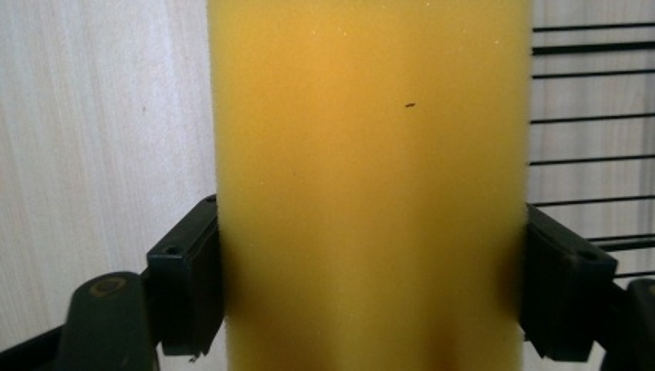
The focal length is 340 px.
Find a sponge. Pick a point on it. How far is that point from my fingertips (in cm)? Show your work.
Where the fingertips would meet: at (353, 204), depth ≈ 11.2 cm
Sponge: at (371, 176), depth ≈ 6.0 cm
Ahead = object depth - fingertip depth = 6.0 - 11.2 = -5.2 cm
Right of the fingertips ≈ -0.1 cm
Down from the fingertips ≈ -0.8 cm
Total distance = √(ahead² + right² + down²) = √((-5.2)² + (-0.1)² + (-0.8)²) = 5.3 cm
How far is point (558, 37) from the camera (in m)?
0.167
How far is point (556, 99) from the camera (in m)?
0.172
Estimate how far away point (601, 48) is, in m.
0.169
